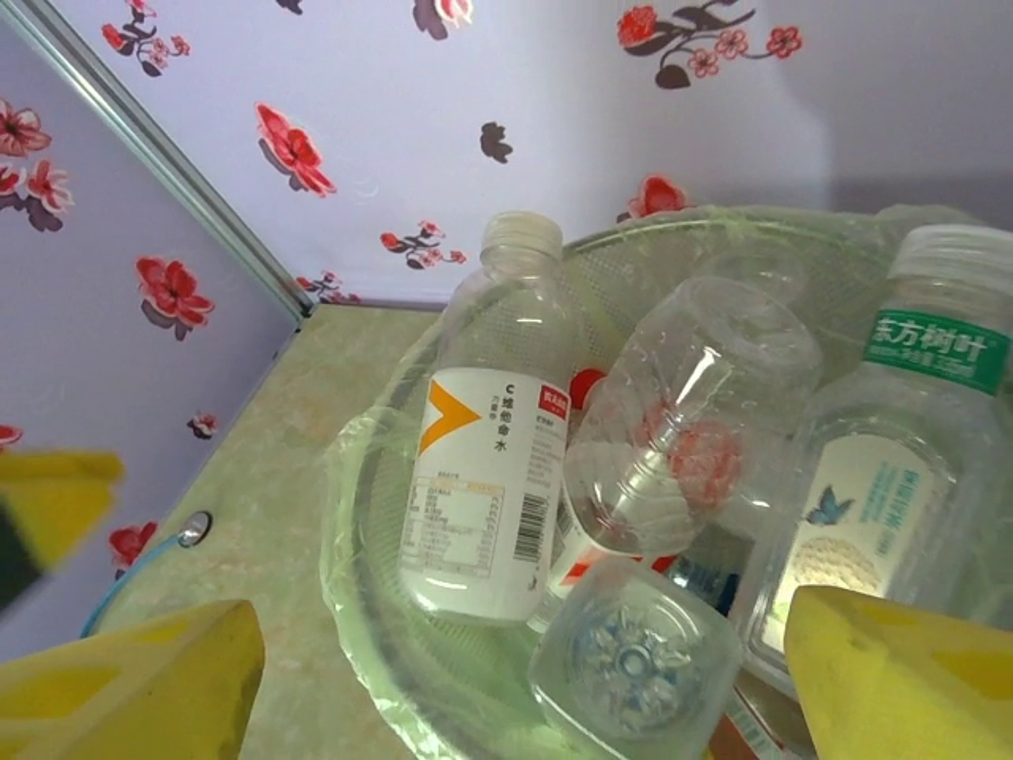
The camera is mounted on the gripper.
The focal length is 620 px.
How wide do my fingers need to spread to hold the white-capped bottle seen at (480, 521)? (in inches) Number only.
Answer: 2.5
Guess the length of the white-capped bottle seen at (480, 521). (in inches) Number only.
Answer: 7.5
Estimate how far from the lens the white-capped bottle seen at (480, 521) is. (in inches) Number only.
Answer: 9.8
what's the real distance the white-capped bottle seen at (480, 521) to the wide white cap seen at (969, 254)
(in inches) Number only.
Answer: 8.1
